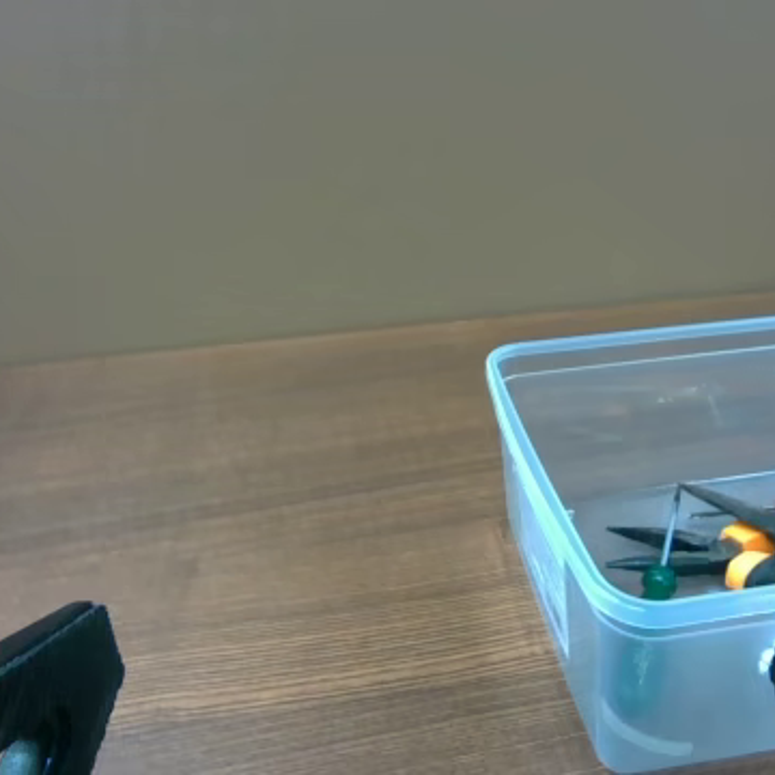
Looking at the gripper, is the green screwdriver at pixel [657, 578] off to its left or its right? right
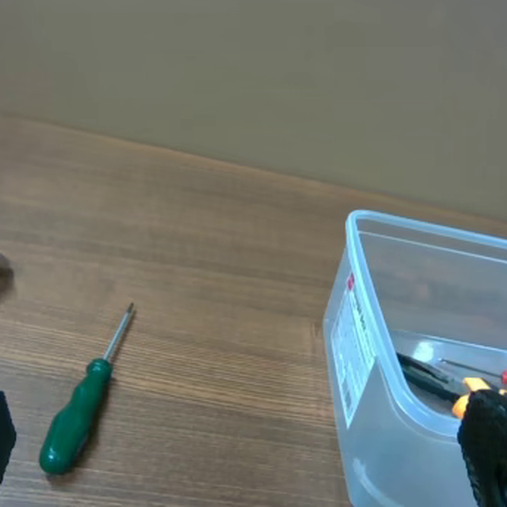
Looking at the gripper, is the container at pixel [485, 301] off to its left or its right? right
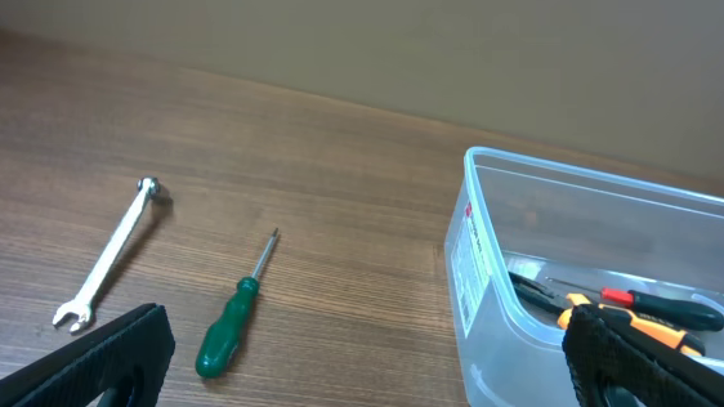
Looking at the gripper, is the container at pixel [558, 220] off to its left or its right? right
